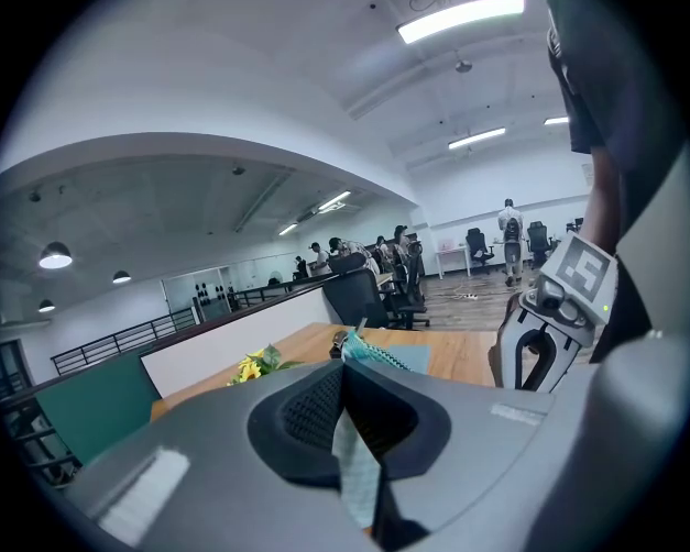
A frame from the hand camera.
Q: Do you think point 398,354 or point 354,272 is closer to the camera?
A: point 398,354
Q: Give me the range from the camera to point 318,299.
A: 1.17 meters
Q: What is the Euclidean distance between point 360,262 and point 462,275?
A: 3.92 meters
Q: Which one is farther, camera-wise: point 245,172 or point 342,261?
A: point 245,172
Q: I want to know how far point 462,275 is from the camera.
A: 3.89 meters
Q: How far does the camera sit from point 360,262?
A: 1.38 meters
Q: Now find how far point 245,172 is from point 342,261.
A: 2.95 meters
